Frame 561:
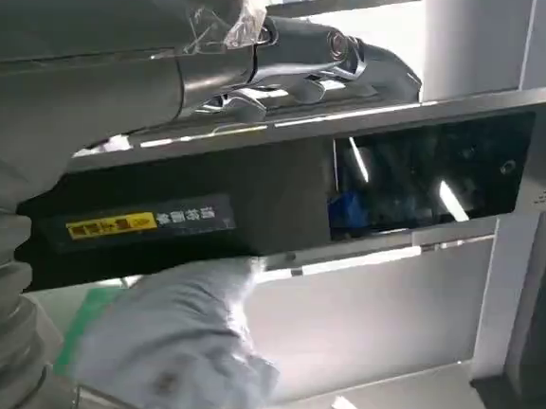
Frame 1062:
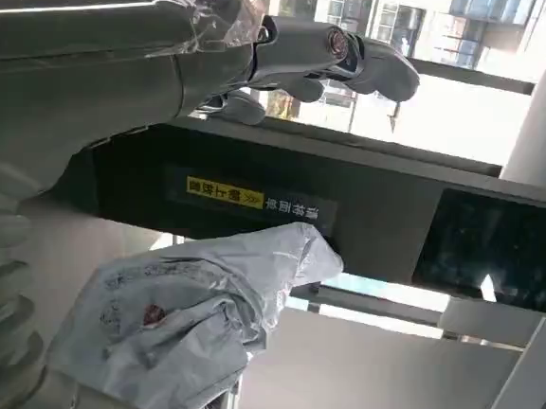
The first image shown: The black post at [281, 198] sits 45.3 cm from the camera.
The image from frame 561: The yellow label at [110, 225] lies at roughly 46.8 cm from the camera.
